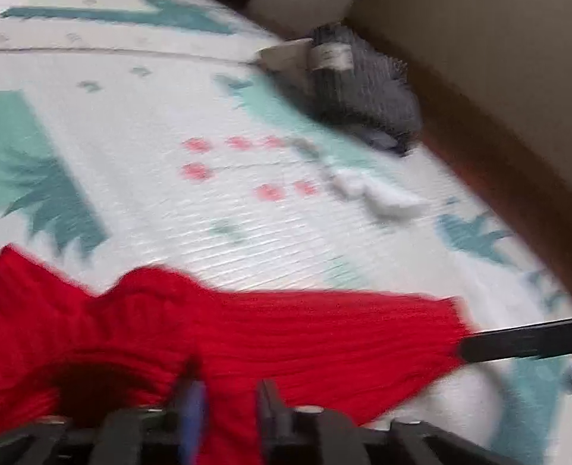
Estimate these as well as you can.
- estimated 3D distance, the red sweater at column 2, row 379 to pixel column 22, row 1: 63.8 cm
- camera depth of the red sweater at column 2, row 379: 14.0 cm
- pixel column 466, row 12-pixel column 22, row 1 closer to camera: Pixel column 22, row 1
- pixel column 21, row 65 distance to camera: 37.0 cm
